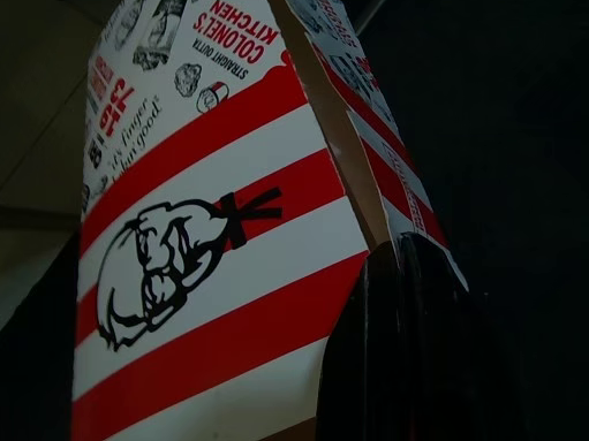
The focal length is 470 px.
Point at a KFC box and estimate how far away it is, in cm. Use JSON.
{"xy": [248, 172], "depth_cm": 13.3}
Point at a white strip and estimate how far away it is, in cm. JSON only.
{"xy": [263, 402], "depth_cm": 10.7}
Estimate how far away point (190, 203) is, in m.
0.14
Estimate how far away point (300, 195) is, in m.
0.12
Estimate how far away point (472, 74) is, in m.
0.56
